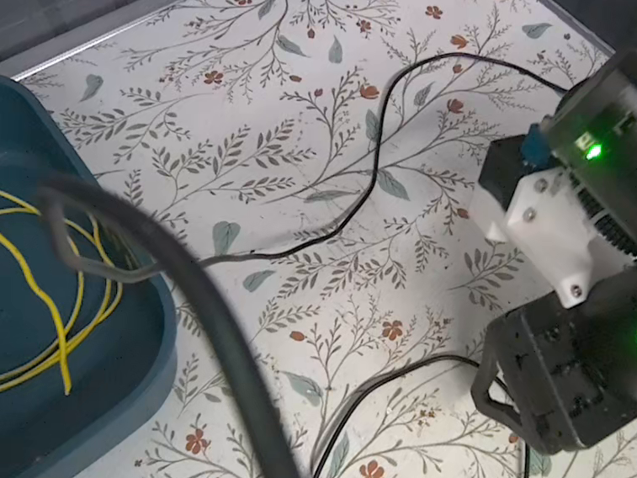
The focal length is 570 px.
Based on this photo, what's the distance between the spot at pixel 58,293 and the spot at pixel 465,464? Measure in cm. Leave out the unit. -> 27.8
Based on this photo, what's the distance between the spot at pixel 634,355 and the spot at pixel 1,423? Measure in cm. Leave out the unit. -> 34.2
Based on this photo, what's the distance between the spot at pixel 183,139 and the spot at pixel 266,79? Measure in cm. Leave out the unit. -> 8.6
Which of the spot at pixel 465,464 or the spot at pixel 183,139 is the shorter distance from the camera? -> spot at pixel 465,464
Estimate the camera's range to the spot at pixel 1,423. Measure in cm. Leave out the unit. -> 35.1
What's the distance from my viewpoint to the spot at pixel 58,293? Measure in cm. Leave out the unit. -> 39.1
